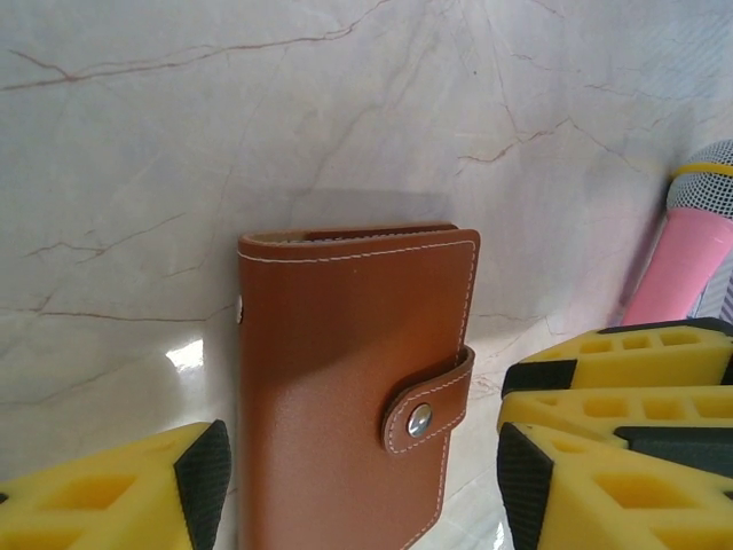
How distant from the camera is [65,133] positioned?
0.244ft

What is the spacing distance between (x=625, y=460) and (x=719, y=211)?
0.233 metres

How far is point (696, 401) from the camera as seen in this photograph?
0.107 metres

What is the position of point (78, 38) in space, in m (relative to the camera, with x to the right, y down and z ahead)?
(-0.046, -0.039, 0.072)

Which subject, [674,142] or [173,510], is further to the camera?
[674,142]

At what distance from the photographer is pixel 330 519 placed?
0.116 metres

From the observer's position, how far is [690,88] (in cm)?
25.3

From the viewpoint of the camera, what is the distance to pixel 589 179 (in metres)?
0.201

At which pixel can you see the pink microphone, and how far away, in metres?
(682, 264), 0.250 metres

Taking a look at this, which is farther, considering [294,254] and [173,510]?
[294,254]

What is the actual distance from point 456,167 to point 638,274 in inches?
7.88

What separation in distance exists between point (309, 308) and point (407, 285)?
0.029 m

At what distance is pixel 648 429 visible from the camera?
0.100m

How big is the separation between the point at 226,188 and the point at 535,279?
0.471 ft

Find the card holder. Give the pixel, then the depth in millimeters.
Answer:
[332,378], 104 millimeters

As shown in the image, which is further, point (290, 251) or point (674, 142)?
point (674, 142)

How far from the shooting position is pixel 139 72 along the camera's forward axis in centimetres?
7.9

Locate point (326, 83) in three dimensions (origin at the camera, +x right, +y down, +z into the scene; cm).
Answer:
(-0.8, -4.5, 10.3)

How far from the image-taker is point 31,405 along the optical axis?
8.1 centimetres
